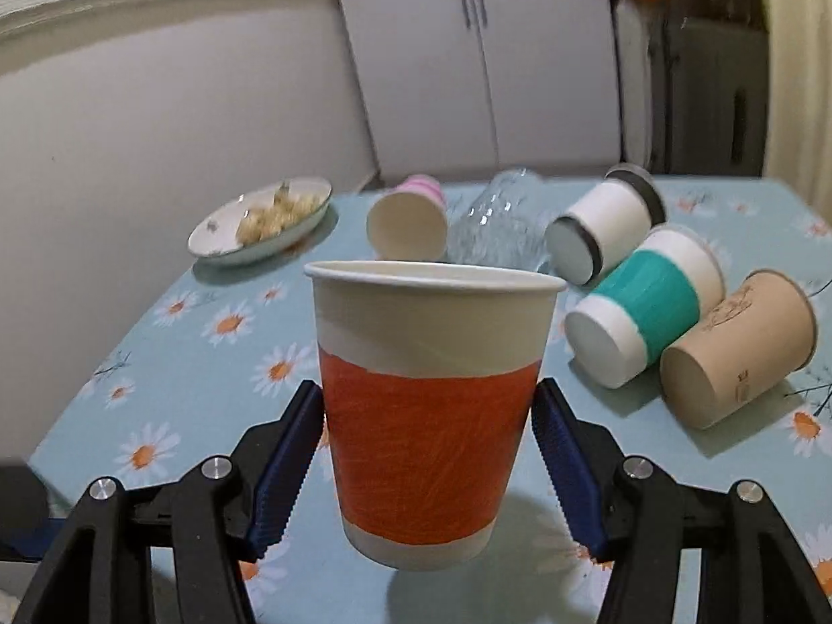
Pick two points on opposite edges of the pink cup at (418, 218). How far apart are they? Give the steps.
Actual span: about 7.2 cm
Edge pixels: (366, 218), (447, 218)
Span in pixels = 447 - 366 = 81 px
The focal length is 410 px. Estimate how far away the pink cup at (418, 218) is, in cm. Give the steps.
Distance = focal length * actual span / span in pixels = 410 * 7.2 / 81 = 36.4 cm
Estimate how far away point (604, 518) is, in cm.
6.4
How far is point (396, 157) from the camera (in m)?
1.669
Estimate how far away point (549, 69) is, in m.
1.325
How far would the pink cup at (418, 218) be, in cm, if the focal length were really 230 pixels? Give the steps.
Distance = focal length * actual span / span in pixels = 230 * 7.2 / 81 = 20.4 cm
